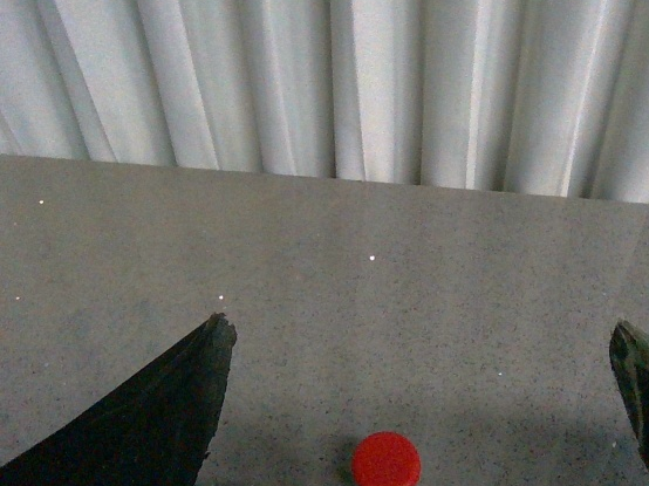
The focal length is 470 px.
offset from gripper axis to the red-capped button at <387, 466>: left 0.2 cm, then down 16.7 cm
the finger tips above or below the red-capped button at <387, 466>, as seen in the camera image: above
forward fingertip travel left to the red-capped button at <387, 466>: 7.9 cm
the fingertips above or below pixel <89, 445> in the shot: above
